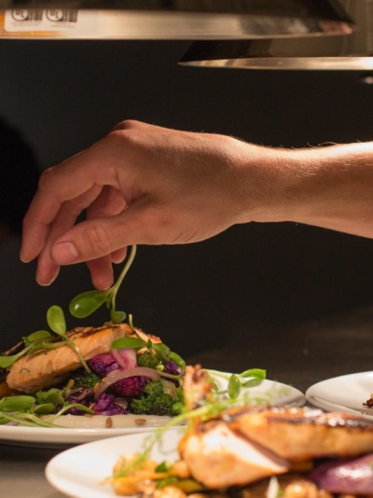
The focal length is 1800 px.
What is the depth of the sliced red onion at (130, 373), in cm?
99.7
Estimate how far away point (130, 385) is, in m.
0.995
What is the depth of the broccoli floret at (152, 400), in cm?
99.0
